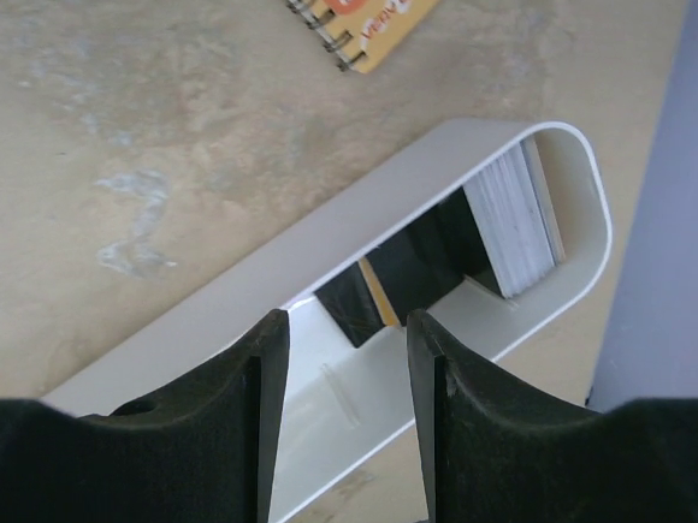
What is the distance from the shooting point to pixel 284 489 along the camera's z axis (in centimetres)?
24.1

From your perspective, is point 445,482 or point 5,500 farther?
point 445,482

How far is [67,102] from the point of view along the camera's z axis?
0.212 m

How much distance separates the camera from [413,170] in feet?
0.791

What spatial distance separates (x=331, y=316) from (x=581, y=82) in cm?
22.3

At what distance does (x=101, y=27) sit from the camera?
0.681ft

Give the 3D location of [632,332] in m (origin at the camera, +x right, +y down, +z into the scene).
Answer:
(0.246, 0.062, 0.404)

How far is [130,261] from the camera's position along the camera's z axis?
9.58 inches

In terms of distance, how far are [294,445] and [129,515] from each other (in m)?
0.227

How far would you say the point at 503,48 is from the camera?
27.9cm

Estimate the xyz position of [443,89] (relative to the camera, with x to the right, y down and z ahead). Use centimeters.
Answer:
(5.5, -10.0, 27.4)

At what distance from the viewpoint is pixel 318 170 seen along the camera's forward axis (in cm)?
26.3

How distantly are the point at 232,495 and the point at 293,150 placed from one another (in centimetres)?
20.4

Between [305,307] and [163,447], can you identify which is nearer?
[163,447]

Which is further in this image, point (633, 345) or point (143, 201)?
point (633, 345)

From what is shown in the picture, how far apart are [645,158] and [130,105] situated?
0.349m

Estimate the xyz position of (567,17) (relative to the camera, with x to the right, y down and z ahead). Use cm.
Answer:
(13.4, -15.0, 28.8)

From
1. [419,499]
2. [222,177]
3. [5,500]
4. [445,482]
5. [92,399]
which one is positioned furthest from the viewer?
[419,499]

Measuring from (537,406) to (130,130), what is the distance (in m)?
0.219

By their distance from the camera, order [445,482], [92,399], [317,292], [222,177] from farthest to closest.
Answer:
[317,292]
[222,177]
[92,399]
[445,482]

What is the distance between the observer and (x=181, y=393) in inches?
3.21

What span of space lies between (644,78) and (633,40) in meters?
0.029

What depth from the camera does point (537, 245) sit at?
255 millimetres
